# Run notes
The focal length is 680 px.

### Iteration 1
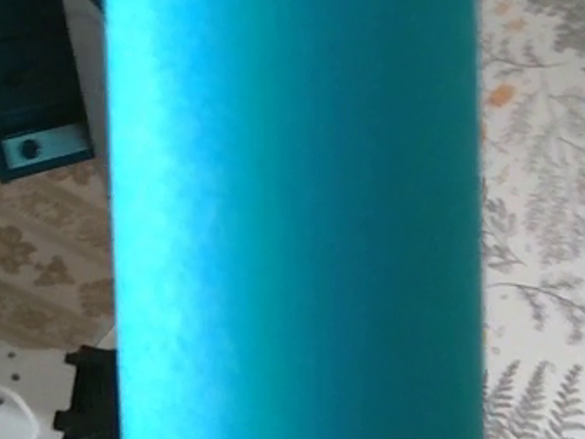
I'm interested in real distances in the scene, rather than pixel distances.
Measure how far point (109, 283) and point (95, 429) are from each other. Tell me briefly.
Estimated: 39.4 centimetres.
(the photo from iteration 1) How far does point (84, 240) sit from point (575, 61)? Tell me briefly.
Just about 55.0 centimetres.

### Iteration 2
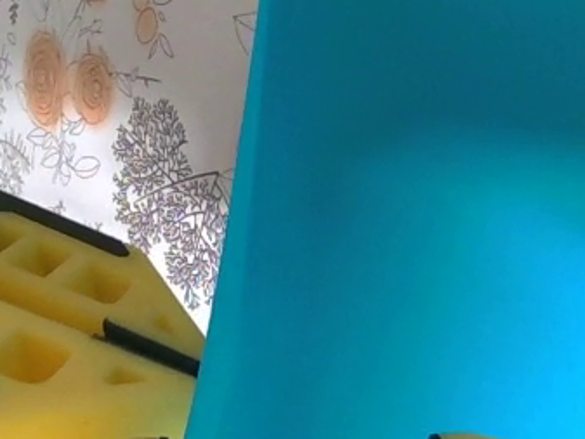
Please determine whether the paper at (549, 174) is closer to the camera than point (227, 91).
Yes.
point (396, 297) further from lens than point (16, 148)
No.

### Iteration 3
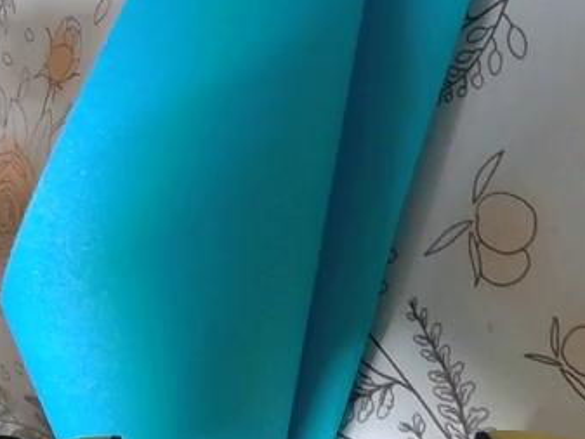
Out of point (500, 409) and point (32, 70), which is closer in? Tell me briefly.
Point (500, 409), it seems.
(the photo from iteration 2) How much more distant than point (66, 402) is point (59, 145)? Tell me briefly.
About 18.1 centimetres.
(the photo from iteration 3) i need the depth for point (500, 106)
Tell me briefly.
Close to 9.7 centimetres.
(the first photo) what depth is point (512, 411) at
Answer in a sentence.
The camera is 37.8 centimetres from point (512, 411).
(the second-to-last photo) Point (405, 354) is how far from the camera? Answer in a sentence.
I'd say 15.8 centimetres.
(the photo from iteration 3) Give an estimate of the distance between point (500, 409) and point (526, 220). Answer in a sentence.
My estimate is 2.8 centimetres.
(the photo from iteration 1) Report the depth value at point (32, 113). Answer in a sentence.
Point (32, 113) sits about 18.6 centimetres away.
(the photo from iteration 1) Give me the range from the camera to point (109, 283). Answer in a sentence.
That's 81.7 centimetres.
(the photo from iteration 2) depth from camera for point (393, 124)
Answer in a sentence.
The depth is 15.2 centimetres.
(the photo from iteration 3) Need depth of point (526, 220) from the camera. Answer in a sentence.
That's 9.5 centimetres.
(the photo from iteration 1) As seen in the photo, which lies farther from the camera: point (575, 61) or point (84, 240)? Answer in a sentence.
Point (84, 240) is further away.
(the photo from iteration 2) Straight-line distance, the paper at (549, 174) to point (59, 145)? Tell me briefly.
About 20.8 centimetres, straight-line.
